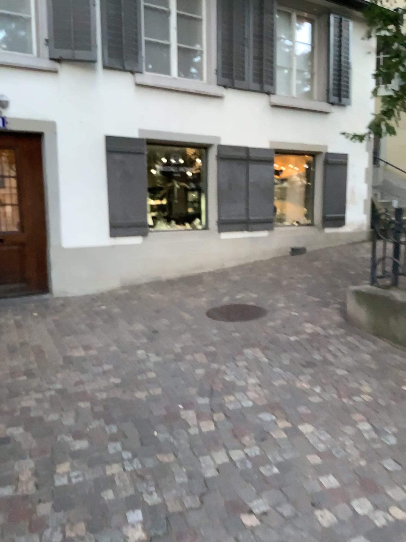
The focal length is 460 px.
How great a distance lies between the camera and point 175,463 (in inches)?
100

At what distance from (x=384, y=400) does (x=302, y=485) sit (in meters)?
1.25

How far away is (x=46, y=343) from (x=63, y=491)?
2464 mm

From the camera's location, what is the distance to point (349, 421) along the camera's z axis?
3.02 m

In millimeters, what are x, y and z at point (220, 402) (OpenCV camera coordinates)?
(127, 983, 3268)

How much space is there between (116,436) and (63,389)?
0.85 m

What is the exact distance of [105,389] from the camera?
3457mm

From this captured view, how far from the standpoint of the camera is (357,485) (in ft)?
7.81

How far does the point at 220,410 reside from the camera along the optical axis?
10.3 ft

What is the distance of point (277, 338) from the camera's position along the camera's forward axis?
4.55m

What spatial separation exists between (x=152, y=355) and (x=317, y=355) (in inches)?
58.7

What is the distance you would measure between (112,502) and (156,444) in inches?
21.4

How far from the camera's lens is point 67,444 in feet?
8.87

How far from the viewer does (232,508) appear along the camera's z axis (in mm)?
2189

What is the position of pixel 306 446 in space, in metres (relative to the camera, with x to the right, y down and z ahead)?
(0.62, 1.08, 2.72)

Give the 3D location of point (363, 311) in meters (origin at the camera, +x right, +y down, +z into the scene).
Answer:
(1.62, 0.46, 4.58)

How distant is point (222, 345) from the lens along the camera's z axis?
14.5 feet
